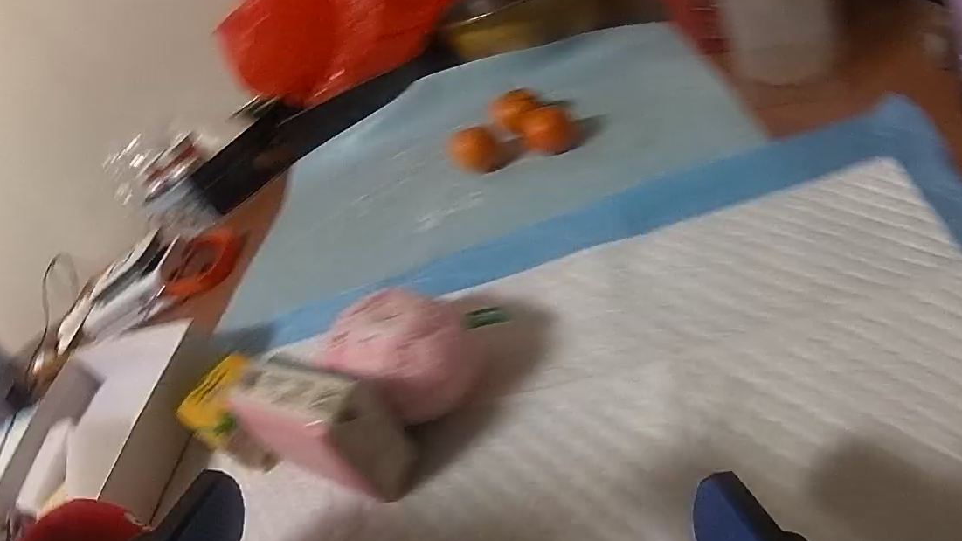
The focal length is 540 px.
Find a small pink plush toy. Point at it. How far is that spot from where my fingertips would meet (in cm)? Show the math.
Where the fingertips would meet: pixel (474, 465), depth ~ 12.9 cm
Small pink plush toy: pixel (408, 343), depth ~ 20.1 cm
Forward = object depth - fingertip depth = 20.1 - 12.9 = 7.2 cm
Right of the fingertips ~ -2.4 cm
Down from the fingertips ~ -2.6 cm
Total distance = sqrt(forward**2 + right**2 + down**2) = sqrt(7.2**2 + (-2.4)**2 + (-2.6)**2) = 8.0 cm
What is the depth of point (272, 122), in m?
0.563
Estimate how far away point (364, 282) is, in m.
0.326
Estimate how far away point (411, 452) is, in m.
0.204
